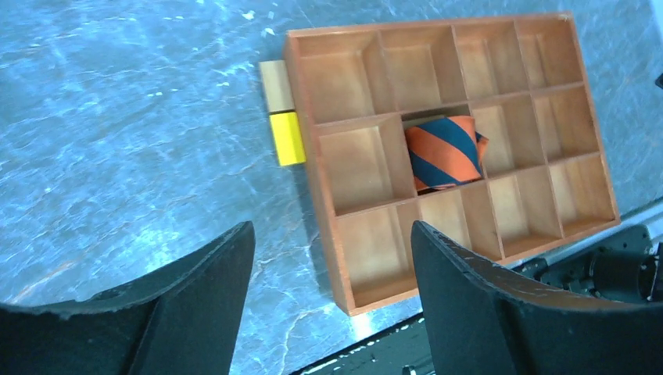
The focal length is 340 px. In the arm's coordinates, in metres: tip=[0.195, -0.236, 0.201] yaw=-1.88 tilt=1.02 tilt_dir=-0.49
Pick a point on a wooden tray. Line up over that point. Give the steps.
Wooden tray: at (388, 76)
Spot straight below the gripper: (279, 229)
Gap right in the image ≈ 0.096 m
Gap up in the image ≈ 0.146 m
Image right, in the arm's axes = (cos(yaw), sin(yaw)) = (cos(-1.88), sin(-1.88)) = (-0.304, -0.953)
Image up, in the arm's axes = (-sin(yaw), cos(yaw)) = (0.953, -0.304)
Move = gap right × image right + gap up × image up = 0.096 × (-0.304, -0.953) + 0.146 × (0.953, -0.304) = (0.110, -0.136) m
Goal = tip + move = (0.195, -0.236) + (0.110, -0.136) = (0.305, -0.372) m
Distance to move = √(0.110² + (-0.136)²) = 0.175 m
Lined up already (within 0.02 m)? 0.175 ≥ 0.02, so no
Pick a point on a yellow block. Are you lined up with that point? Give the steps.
Yellow block: at (284, 121)
Spot straight below the gripper: (279, 229)
Gap right in the image ≈ 0.001 m
Gap up in the image ≈ 0.103 m
Image right, in the arm's axes = (cos(yaw), sin(yaw)) = (cos(-1.88), sin(-1.88)) = (-0.304, -0.953)
Image up, in the arm's axes = (-sin(yaw), cos(yaw)) = (0.953, -0.304)
Move = gap right × image right + gap up × image up = 0.001 × (-0.304, -0.953) + 0.103 × (0.953, -0.304) = (0.098, -0.032) m
Goal = tip + move = (0.195, -0.236) + (0.098, -0.032) = (0.293, -0.268) m
Distance to move = √(0.098² + (-0.032)²) = 0.103 m
Lined up (within 0.02 m)? 0.103 ≥ 0.02, so no
